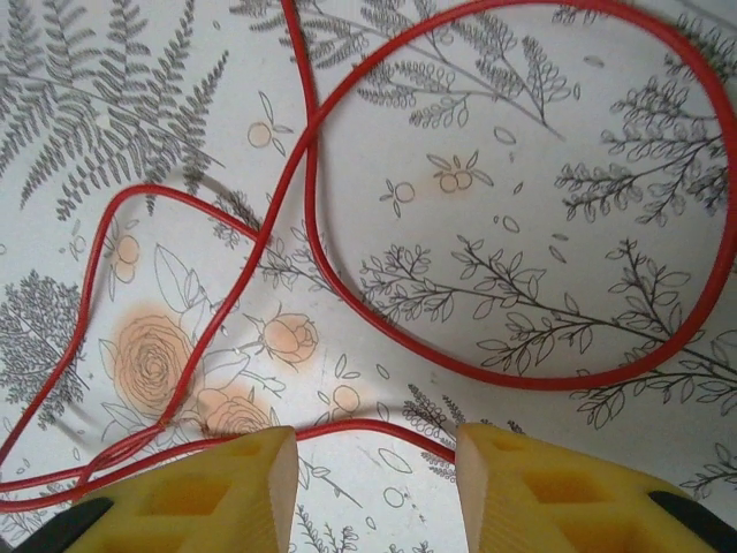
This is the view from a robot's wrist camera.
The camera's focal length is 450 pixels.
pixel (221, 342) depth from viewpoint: 15.2 centimetres
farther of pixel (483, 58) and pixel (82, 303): Pixel (82, 303)
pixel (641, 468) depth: 11.2 centimetres
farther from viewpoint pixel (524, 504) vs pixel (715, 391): Pixel (715, 391)
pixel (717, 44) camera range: 10.3 centimetres
